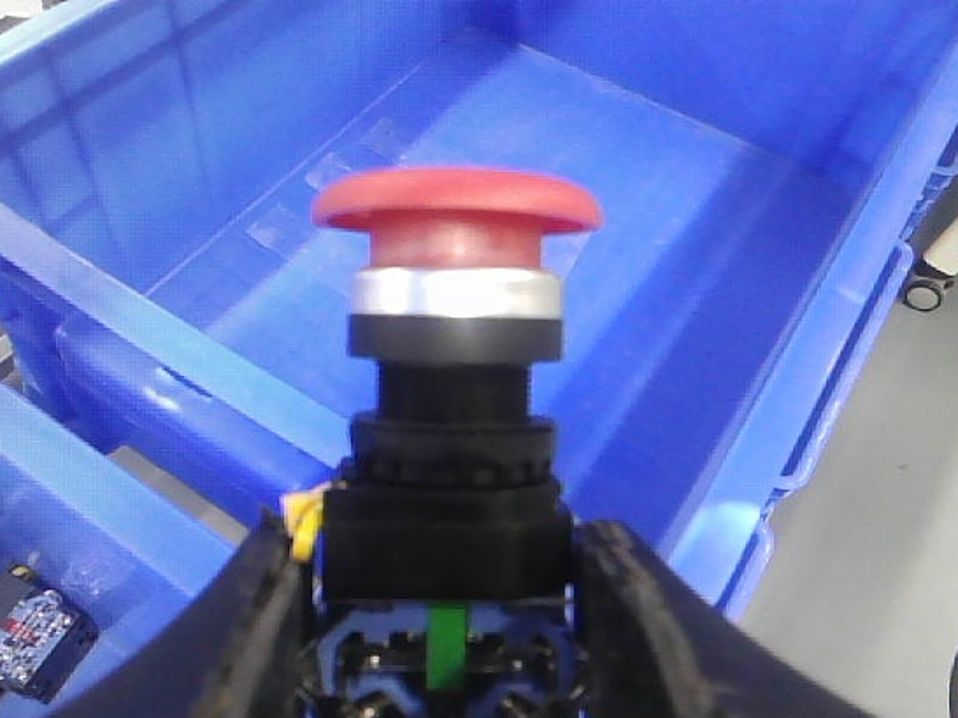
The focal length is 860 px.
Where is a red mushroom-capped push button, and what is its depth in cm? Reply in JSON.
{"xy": [439, 218], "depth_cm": 10.6}
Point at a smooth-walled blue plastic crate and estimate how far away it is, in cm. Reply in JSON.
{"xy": [123, 162], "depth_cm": 39.5}
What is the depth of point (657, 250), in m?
0.51
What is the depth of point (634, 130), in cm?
56.6
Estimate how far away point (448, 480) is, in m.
0.11
